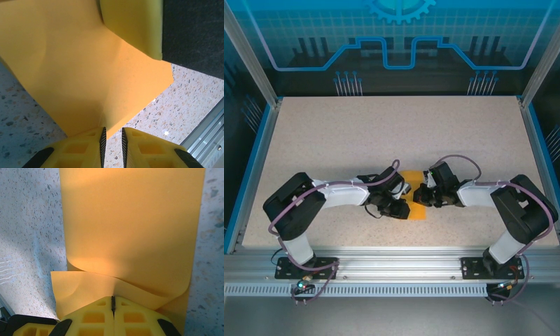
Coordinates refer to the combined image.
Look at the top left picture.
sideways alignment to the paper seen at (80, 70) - left 0.7 in
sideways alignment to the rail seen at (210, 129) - right 6.0 in
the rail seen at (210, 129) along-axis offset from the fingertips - 3.7 in
